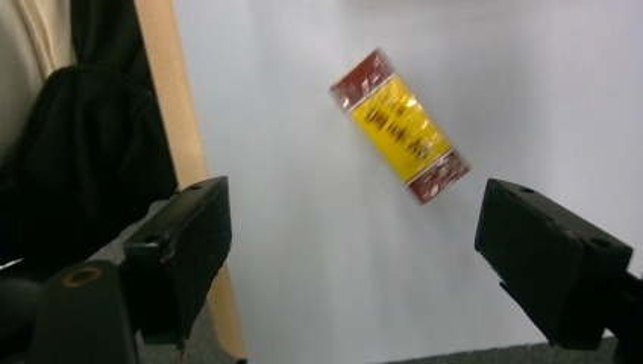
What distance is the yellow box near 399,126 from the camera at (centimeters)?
approx. 12.5 centimeters
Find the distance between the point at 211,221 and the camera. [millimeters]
approx. 84 millimeters
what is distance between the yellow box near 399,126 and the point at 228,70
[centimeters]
approx. 16.7 centimeters
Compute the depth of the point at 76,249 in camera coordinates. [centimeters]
approx. 34.8 centimeters
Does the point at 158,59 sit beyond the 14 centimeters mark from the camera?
yes
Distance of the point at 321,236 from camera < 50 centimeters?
yes
